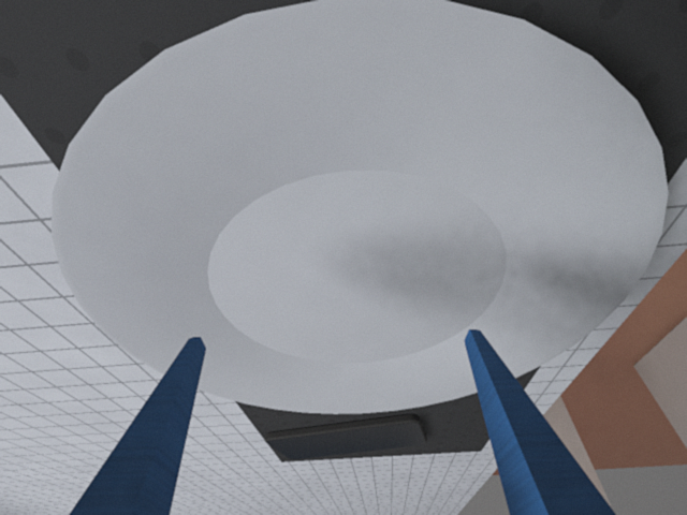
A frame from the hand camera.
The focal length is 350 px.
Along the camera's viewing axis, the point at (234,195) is 13.9 cm out.
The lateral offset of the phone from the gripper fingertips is 1.0 cm to the right.
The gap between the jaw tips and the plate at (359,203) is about 5.7 cm.
